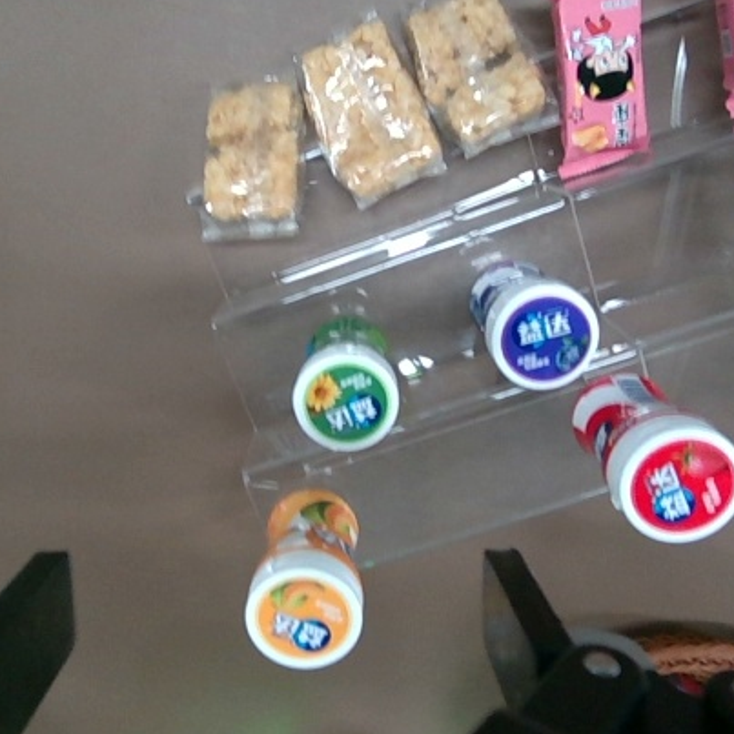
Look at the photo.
Q1. If a robot sorting these two by position mixed up its rule and ordered them left-to-right instead of right-to-left, which comes first, the red gum at pixel (x=665, y=463) or the orange gum at pixel (x=305, y=592)?
1) the red gum 2) the orange gum
A1. 2

Q2. Of the two upright gridlines in a rule-of-thirds overlay, which one, left or right, is more distant from the blue gum at pixel (x=541, y=328)?
1) right 2) left
A2. 2

Q3. If the image were spun a whole turn in its own plane, would the green gum at pixel (x=346, y=387) lie to the right or left of the red gum at pixel (x=665, y=463)?
1) right 2) left
A3. 2

Q4. The blue gum at pixel (x=541, y=328) sits toward which compass direction, west or east, if this photo was taken with the camera level and looking north?
1) east 2) west
A4. 1

